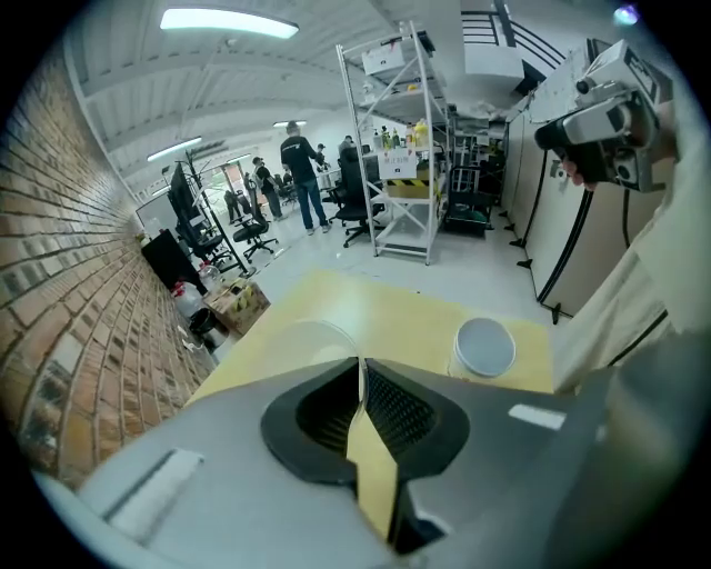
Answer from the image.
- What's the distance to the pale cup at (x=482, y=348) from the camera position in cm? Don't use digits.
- seventeen centimetres
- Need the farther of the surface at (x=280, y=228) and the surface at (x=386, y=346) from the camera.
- the surface at (x=280, y=228)
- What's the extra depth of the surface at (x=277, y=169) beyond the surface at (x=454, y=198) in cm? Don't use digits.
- two hundred nineteen centimetres
